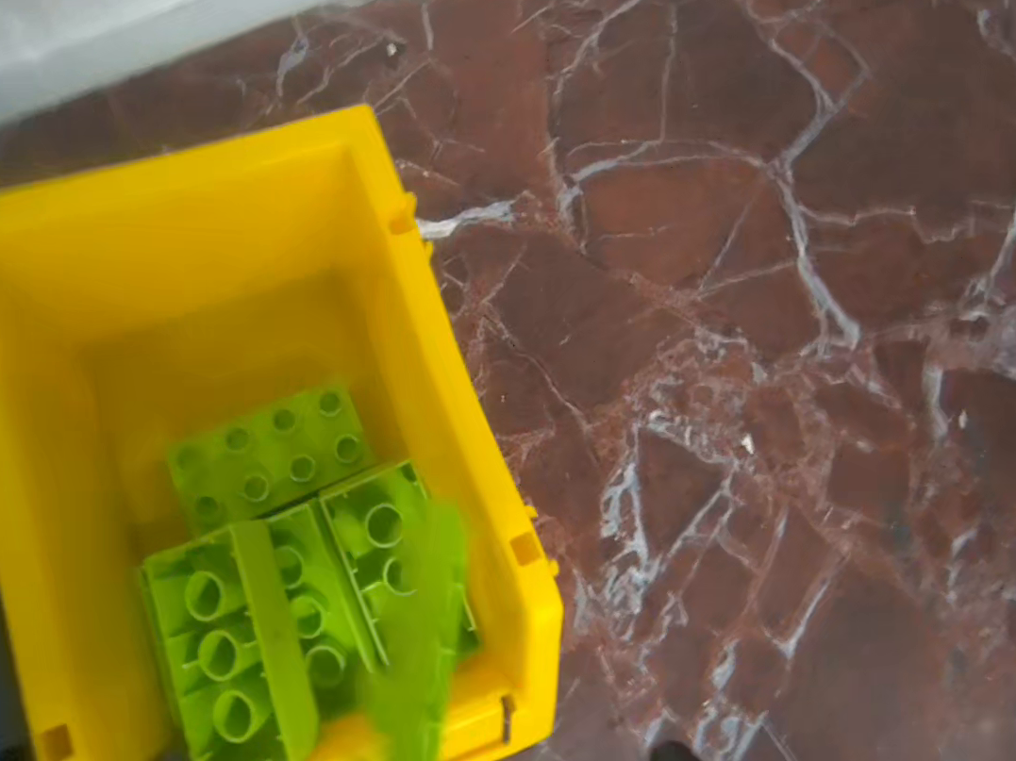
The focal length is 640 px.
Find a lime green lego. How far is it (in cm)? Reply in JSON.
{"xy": [233, 661], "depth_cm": 18.7}
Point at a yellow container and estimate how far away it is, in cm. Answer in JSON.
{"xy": [145, 295], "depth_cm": 20.9}
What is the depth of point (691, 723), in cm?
23.5
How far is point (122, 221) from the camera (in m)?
0.176
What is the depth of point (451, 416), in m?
0.166
